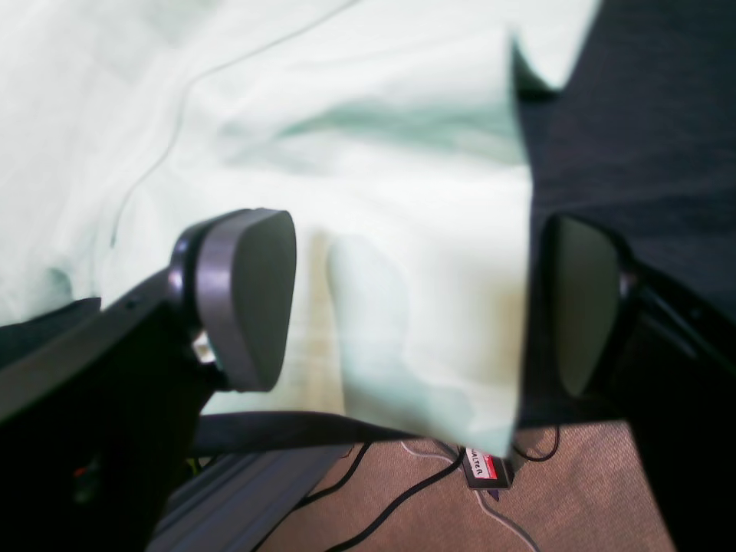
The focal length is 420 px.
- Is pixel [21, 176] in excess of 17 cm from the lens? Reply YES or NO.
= YES.
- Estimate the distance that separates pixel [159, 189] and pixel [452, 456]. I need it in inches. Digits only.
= 36.8
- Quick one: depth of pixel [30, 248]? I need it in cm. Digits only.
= 21.4
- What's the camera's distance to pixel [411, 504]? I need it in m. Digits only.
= 1.034
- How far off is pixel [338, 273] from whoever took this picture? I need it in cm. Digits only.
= 15.3
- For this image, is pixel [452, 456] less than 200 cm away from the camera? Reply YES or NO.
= YES.
